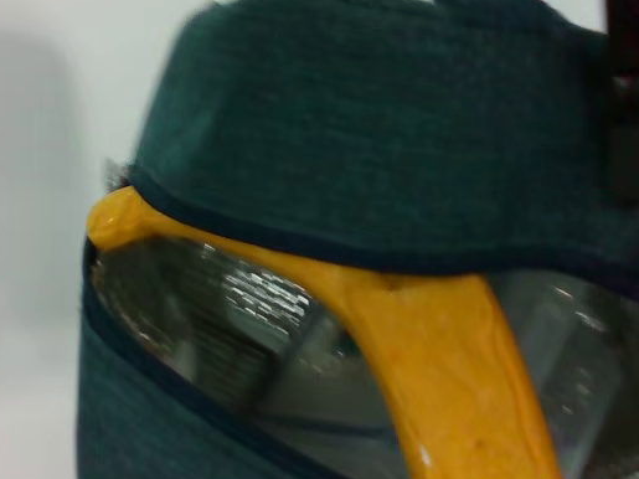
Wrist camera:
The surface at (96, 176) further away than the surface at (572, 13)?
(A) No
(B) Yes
(A)
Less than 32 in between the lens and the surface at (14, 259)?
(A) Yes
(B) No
(A)
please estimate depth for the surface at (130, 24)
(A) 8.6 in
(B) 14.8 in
(B)
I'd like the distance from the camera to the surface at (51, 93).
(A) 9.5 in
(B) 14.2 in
(B)
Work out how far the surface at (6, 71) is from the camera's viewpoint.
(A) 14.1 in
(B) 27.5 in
(A)
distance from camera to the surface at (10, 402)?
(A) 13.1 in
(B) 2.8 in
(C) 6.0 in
(A)
